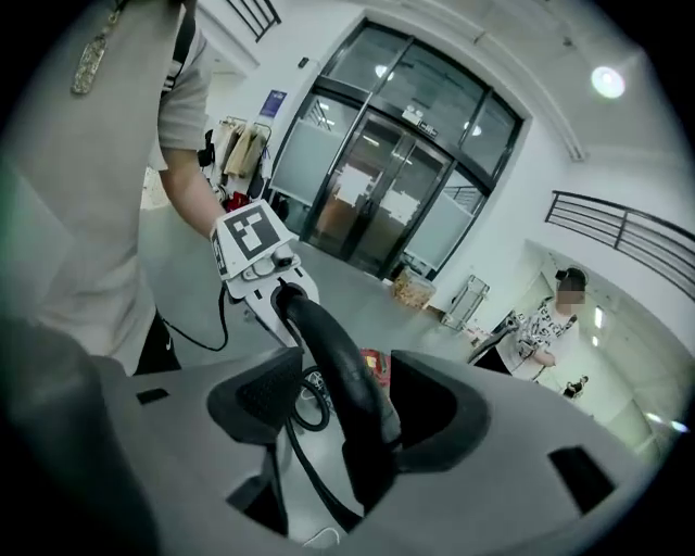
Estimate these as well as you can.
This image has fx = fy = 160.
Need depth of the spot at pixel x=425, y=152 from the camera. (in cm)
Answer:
219 cm.
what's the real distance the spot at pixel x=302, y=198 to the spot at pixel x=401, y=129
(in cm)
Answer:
203 cm.
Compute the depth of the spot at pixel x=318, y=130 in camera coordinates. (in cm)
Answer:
222 cm.
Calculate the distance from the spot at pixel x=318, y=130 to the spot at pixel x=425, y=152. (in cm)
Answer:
179 cm.
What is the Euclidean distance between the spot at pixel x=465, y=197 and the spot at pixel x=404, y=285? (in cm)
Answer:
206 cm.
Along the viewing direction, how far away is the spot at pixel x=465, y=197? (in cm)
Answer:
252 cm.
